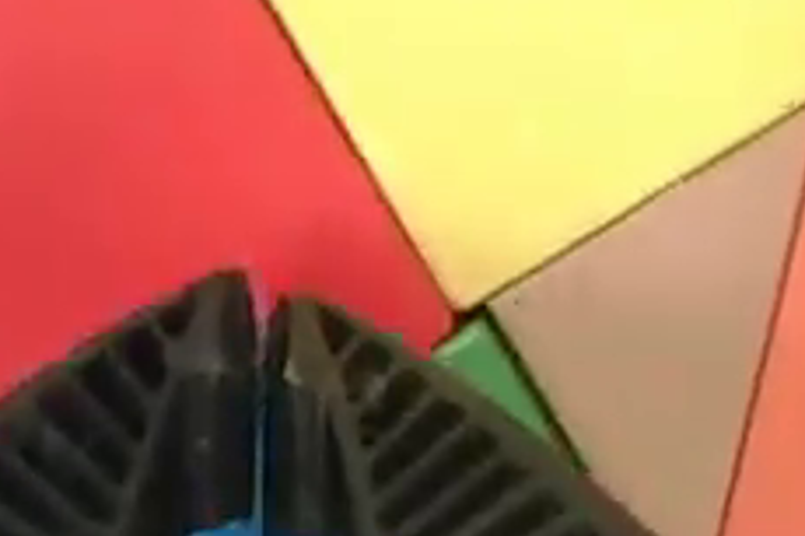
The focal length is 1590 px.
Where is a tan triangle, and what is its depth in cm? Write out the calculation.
Pixel: (638, 334)
Edge pixels: (525, 280), (766, 341)
Span in pixels = √((766 - 525)² + (341 - 280)²) = 249 px
Actual span ≈ 2.2 cm
Distance from the camera = focal length · actual span / span in pixels = 1590 · 2.2 / 249 = 14.0 cm
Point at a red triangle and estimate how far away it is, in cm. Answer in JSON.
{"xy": [124, 134], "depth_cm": 13.8}
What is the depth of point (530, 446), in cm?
10.6
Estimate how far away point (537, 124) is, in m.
0.139
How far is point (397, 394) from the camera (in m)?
0.116
